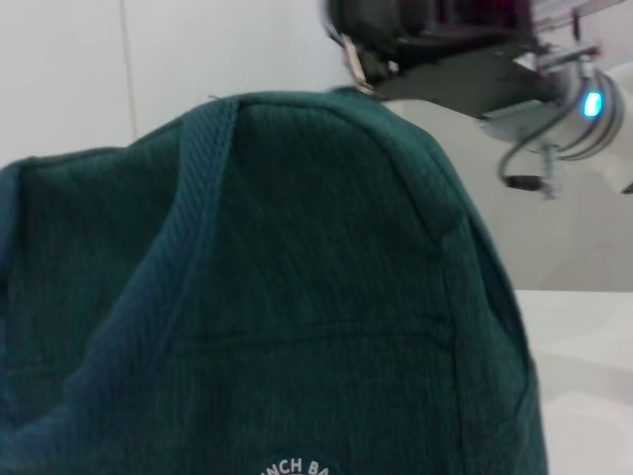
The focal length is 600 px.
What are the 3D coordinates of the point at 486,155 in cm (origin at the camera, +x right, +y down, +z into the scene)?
(47.4, -22.8, 162.9)

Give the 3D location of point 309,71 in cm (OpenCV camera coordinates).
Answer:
(-0.1, -28.1, 100.5)

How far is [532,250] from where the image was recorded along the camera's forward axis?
1.647 meters

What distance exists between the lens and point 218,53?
2.413 feet

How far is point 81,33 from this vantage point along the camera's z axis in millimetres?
527

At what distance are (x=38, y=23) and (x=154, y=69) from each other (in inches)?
5.91

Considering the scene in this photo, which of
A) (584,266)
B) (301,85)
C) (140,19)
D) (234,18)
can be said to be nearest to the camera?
(140,19)

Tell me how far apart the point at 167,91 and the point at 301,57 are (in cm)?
38.2

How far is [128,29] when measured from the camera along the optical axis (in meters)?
0.585

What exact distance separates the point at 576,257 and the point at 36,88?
1.470m

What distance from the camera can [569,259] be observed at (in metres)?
1.621

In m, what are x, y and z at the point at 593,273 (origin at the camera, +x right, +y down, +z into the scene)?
(0.751, 0.088, 1.609)

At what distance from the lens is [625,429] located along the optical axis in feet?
1.271

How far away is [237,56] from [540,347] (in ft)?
1.665

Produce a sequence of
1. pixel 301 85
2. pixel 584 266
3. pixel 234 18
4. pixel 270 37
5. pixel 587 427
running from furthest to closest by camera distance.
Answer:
pixel 584 266 → pixel 301 85 → pixel 270 37 → pixel 234 18 → pixel 587 427

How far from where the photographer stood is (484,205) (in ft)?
5.445

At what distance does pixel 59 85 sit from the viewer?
1.659ft

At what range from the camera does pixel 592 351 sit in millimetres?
530

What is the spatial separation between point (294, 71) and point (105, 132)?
456 millimetres

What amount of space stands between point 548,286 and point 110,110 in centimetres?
139.6

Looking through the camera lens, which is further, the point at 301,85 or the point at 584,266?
the point at 584,266

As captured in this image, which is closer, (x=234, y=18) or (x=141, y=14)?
(x=141, y=14)

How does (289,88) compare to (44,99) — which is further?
(289,88)
